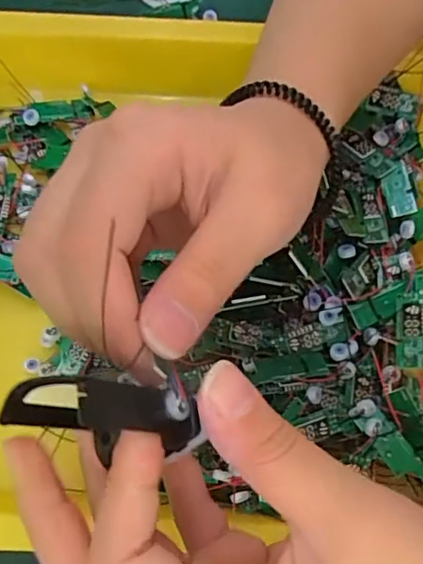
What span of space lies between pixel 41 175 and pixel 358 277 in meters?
0.168

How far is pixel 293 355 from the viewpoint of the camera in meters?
0.255

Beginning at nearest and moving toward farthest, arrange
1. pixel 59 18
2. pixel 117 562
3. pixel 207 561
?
pixel 117 562 < pixel 207 561 < pixel 59 18

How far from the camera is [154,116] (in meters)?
0.154

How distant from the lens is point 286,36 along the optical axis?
9.78 inches

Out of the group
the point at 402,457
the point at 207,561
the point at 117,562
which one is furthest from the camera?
the point at 402,457

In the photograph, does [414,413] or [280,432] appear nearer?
[280,432]

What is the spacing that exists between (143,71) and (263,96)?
5.44 inches

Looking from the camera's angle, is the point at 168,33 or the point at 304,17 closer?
the point at 304,17

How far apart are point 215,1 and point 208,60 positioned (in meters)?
0.071

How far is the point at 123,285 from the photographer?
0.455 feet

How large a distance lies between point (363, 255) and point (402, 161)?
5.7 centimetres

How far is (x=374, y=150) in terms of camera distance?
303 millimetres

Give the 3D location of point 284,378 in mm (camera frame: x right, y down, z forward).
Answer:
(32, 43, 245)

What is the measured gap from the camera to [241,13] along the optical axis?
0.371m

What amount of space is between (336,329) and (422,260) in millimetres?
59

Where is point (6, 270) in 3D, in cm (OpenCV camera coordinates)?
(-9.8, -0.5, 26.6)

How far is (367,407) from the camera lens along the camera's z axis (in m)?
0.249

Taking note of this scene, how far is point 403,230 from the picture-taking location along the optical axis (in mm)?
276

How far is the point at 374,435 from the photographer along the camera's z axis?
24.3 centimetres

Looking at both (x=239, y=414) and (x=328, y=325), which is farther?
(x=328, y=325)

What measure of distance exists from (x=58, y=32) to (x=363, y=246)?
19.0 cm

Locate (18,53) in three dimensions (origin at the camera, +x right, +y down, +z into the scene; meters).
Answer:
(-0.102, -0.118, 0.308)
